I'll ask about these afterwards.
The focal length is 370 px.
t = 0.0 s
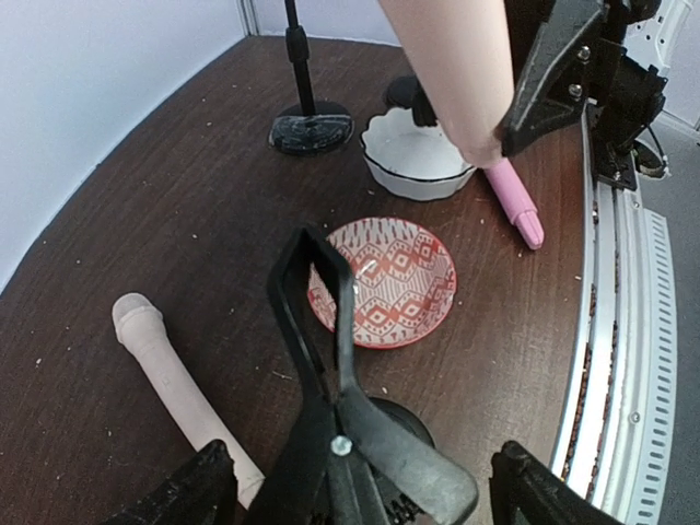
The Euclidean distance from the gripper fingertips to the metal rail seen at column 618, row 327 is 33.3 cm.
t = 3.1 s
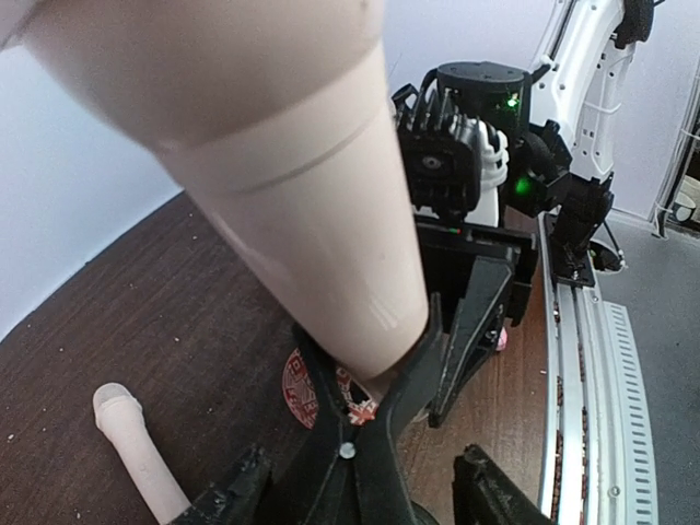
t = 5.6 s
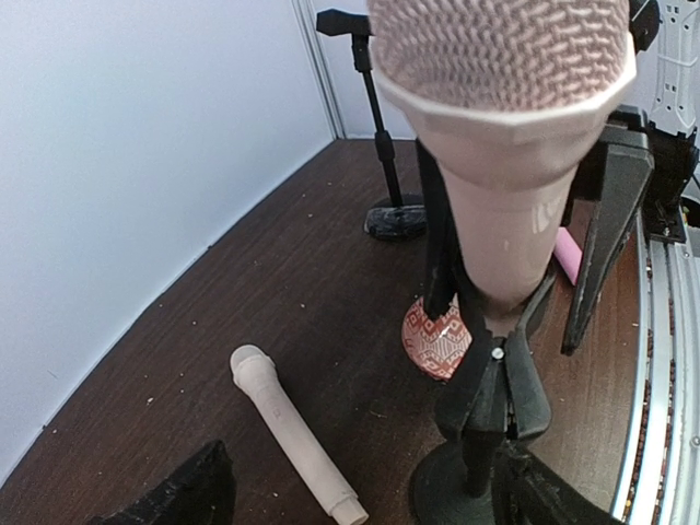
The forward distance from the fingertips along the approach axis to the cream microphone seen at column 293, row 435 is 16.5 cm.
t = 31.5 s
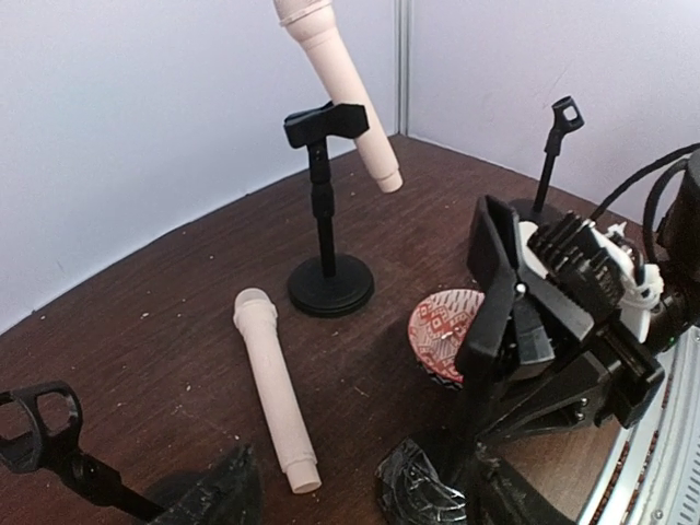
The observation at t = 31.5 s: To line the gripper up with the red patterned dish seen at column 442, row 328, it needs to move 8.5 cm right.
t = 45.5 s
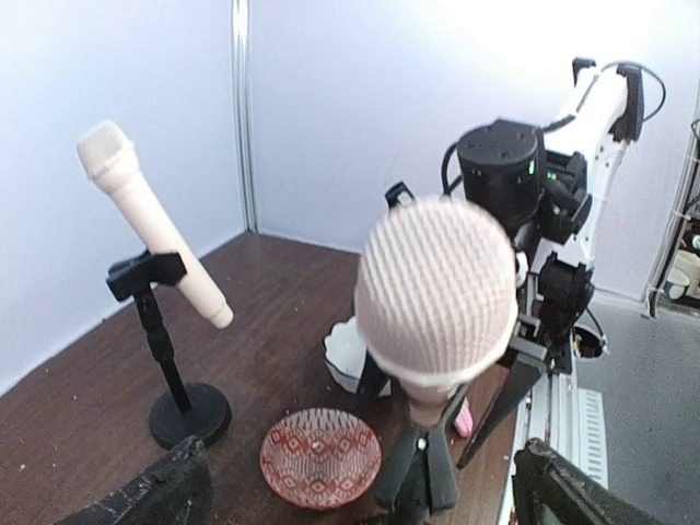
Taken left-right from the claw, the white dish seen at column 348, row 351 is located 2.1 cm left.
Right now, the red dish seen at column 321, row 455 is 31.5 cm from the gripper tips.
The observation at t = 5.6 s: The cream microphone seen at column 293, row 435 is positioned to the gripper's left.
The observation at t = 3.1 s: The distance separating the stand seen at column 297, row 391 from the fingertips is 22.2 cm.
